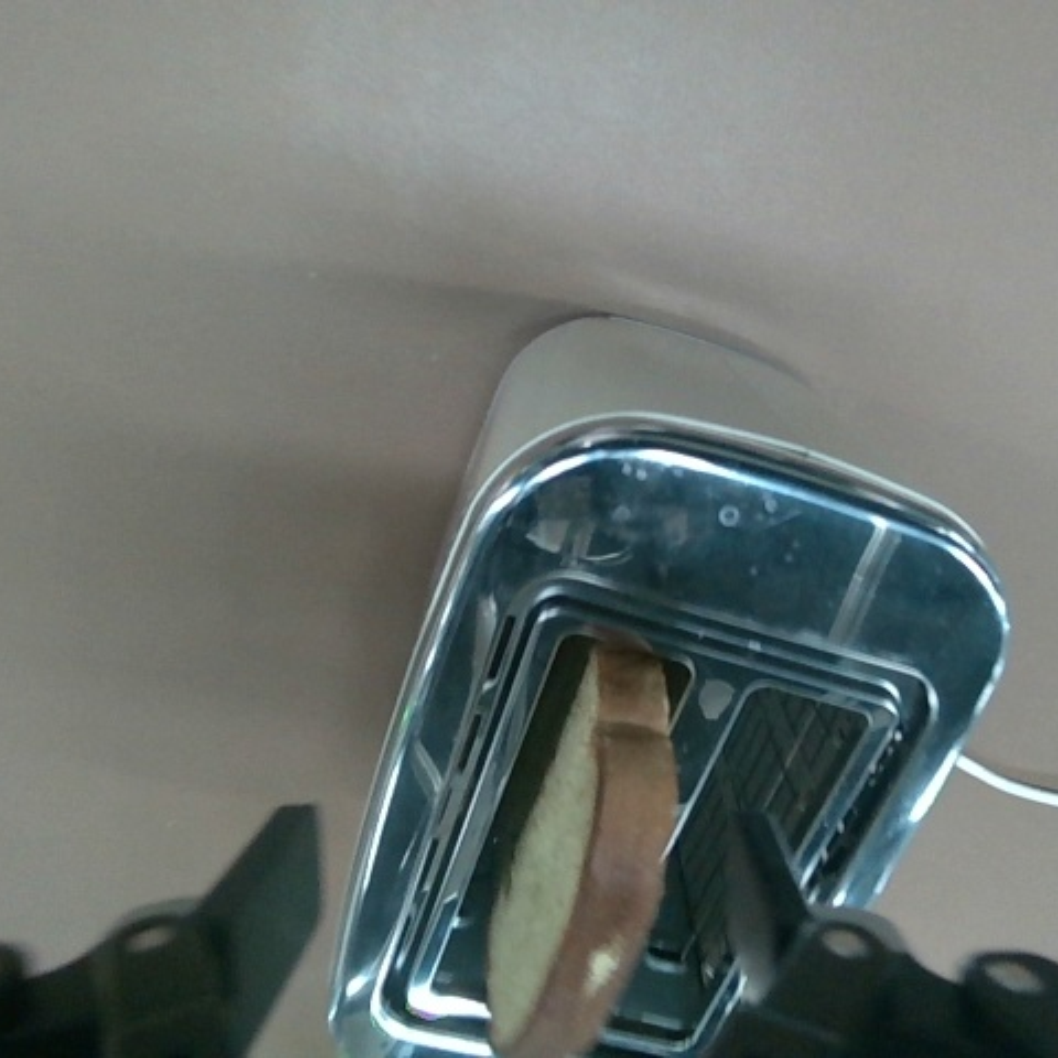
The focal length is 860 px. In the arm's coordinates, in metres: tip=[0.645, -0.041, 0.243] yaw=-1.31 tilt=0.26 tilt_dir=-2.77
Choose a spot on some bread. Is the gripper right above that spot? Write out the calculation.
Bread: pixel (589, 862)
Where the gripper would land: (535, 673)
Error right in the picture ≈ 0.011 m
Error up in the picture ≈ -0.012 m
Picture right, in the arm's axes = (cos(yaw), sin(yaw)) = (cos(-1.31), sin(-1.31)) = (0.258, -0.966)
Picture up, in the arm's axes = (-sin(yaw), cos(yaw)) = (0.966, 0.258)
Move = error right · picture right + error up · picture up = 0.011 · (0.258, -0.966) + (-0.012) · (0.966, 0.258) = (-0.009, -0.014) m
New position = tip + move = (0.645, -0.041) + (-0.009, -0.014) = (0.636, -0.055) m
Distance to move = √((-0.009)² + (-0.014)²) = 0.017 m
Lined up (within 0.02 m)? 0.017 < 0.02, so yes
